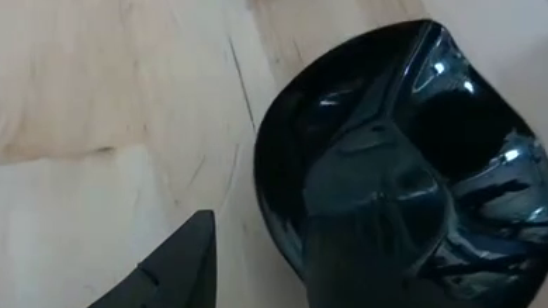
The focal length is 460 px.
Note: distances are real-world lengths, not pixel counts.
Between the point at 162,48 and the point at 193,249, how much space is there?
87 millimetres

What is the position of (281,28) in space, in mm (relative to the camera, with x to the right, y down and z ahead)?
(2, -45, 166)

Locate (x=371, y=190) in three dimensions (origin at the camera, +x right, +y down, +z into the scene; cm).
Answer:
(2.7, 1.0, 13.3)

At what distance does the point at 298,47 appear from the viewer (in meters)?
0.164

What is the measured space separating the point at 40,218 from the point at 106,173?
0.071 feet

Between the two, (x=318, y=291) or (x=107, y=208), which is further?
(x=107, y=208)

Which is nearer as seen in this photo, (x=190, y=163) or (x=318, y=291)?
(x=318, y=291)

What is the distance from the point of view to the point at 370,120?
138 mm

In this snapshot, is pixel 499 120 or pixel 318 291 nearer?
pixel 318 291

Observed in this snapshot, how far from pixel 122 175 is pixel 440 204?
0.090 m

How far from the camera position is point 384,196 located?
0.132m

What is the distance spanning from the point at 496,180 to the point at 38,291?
12.6 cm

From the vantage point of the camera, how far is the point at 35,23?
13.9 cm

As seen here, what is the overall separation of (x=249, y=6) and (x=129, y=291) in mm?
125

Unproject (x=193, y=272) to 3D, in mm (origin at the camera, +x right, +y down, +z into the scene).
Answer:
(-13, 19, 73)

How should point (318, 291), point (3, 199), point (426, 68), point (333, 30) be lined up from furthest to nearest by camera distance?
1. point (333, 30)
2. point (426, 68)
3. point (3, 199)
4. point (318, 291)

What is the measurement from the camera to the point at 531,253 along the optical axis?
124 mm

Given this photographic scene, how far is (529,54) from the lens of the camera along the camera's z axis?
0.194m

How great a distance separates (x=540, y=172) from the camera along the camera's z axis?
0.429ft

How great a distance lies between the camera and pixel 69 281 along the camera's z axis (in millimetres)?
115

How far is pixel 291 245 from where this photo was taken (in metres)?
0.110

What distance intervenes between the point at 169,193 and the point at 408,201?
0.068m

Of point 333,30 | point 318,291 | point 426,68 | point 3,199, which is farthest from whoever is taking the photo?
point 333,30
